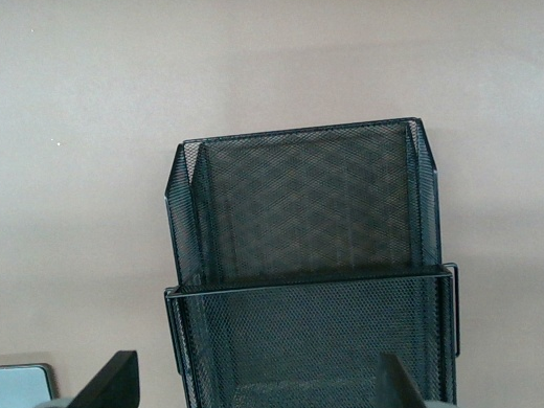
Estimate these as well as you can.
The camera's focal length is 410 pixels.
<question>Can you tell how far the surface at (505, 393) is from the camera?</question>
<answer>approx. 19.3 in</answer>
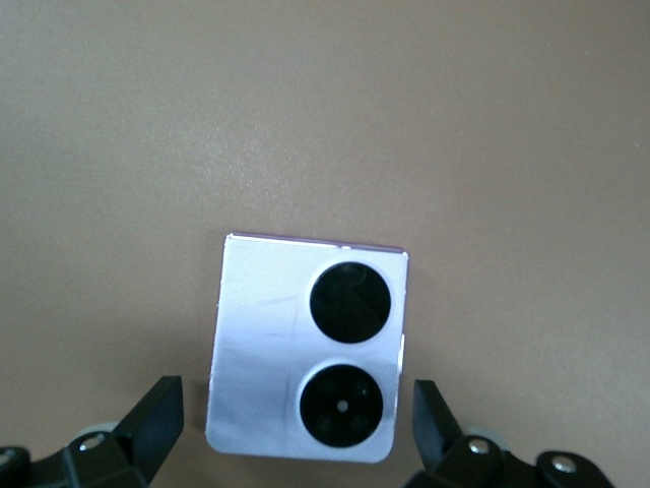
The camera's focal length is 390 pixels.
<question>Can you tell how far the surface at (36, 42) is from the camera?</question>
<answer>approx. 6.8 in</answer>
